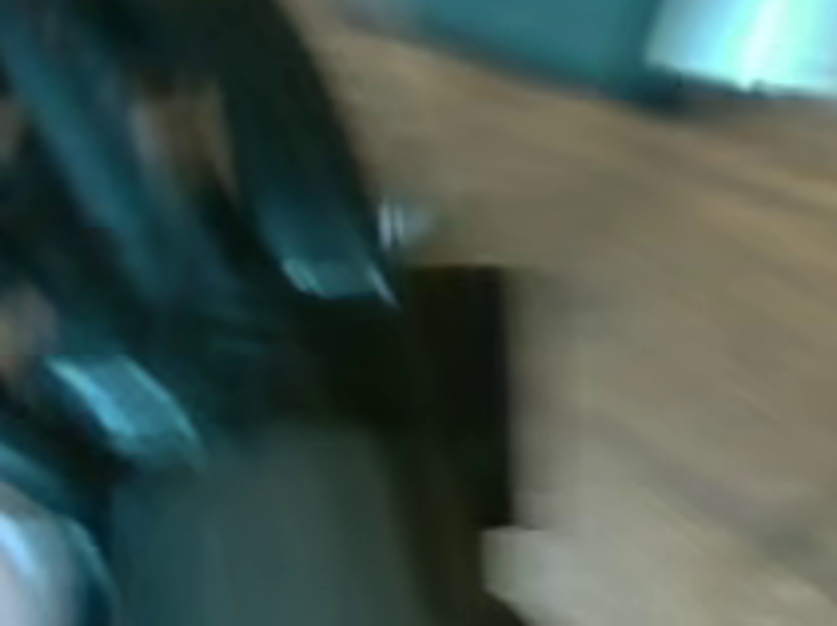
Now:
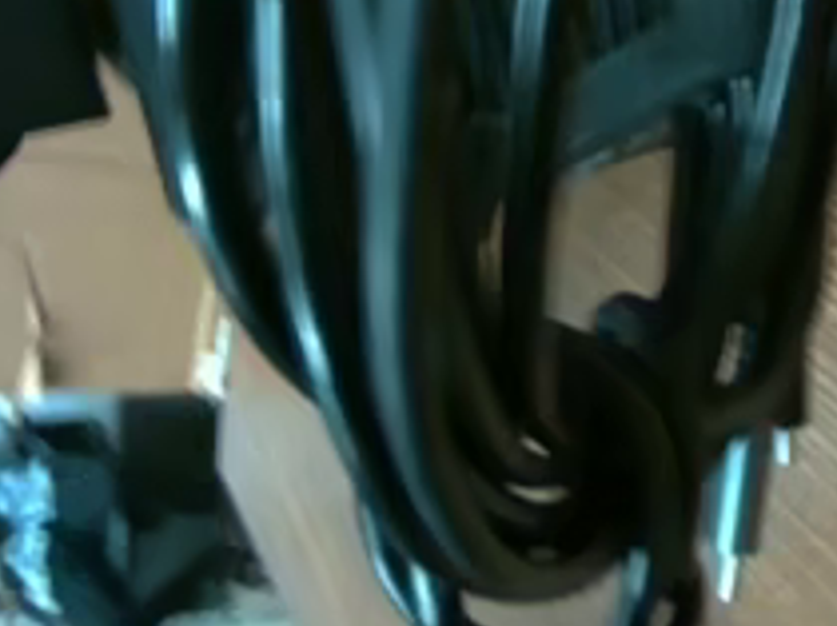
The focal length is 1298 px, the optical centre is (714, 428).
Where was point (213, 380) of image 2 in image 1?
out of view
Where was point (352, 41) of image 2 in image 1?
moved
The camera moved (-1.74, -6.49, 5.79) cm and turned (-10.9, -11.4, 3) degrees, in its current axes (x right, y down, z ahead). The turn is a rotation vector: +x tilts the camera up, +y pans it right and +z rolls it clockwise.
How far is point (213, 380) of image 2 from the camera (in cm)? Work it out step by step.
Same point in image 1: out of view, so can't triangulate
Depth ≈ 85.3 cm
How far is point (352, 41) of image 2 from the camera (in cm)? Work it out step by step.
Same point in image 1: it moved, so can't triangulate
Depth ≈ 10.3 cm
